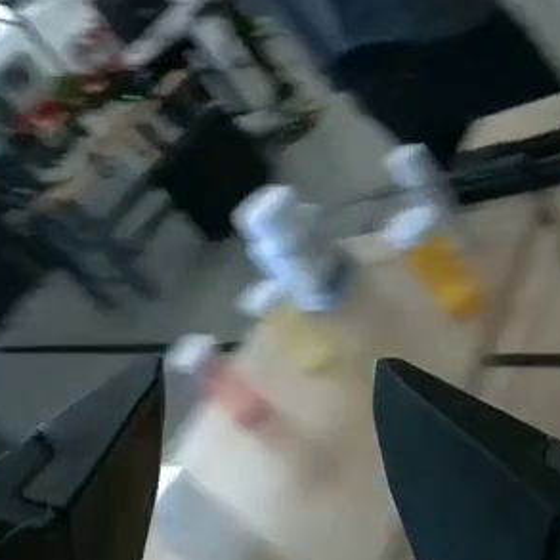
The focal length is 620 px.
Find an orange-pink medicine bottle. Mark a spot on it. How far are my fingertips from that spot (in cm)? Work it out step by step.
Where the fingertips would meet: at (281, 389), depth ≈ 11.0 cm
Orange-pink medicine bottle: at (195, 360), depth ≈ 37.6 cm
Forward = object depth − fingertip depth = 37.6 − 11.0 = 26.6 cm
Right of the fingertips ≈ -2.7 cm
Down from the fingertips ≈ 2.9 cm
Straight-line distance = √(forward² + right² + down²) = √(26.6² + (-2.7)² + 2.9²) = 26.9 cm
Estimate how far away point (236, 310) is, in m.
2.926
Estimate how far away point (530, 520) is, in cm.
6.4
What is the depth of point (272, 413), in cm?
38.9
